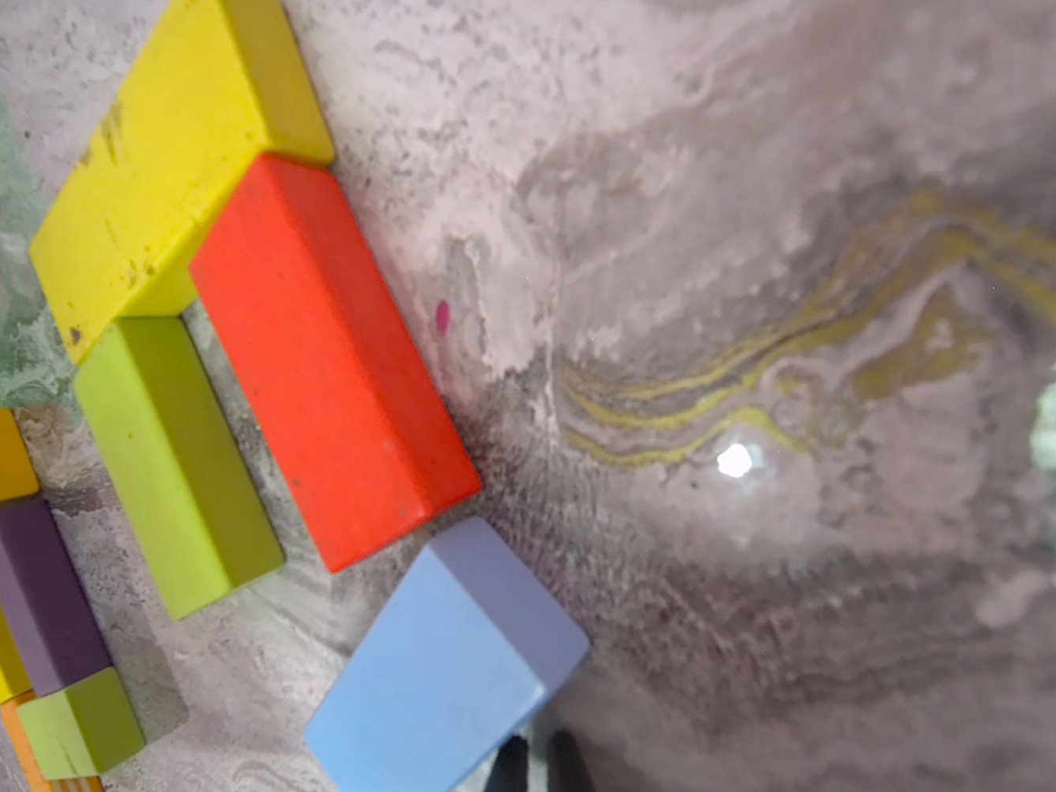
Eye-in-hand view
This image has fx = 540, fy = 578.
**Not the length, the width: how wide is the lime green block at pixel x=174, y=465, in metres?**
0.03 metres.

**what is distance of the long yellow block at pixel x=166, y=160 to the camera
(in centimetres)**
10 centimetres.

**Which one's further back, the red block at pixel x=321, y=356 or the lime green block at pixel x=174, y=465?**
The lime green block.

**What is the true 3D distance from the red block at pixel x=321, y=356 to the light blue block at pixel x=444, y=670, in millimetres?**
51 millimetres.

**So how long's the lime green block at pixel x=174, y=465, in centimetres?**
6 centimetres.

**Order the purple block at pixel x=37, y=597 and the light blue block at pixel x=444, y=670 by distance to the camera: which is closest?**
The light blue block.

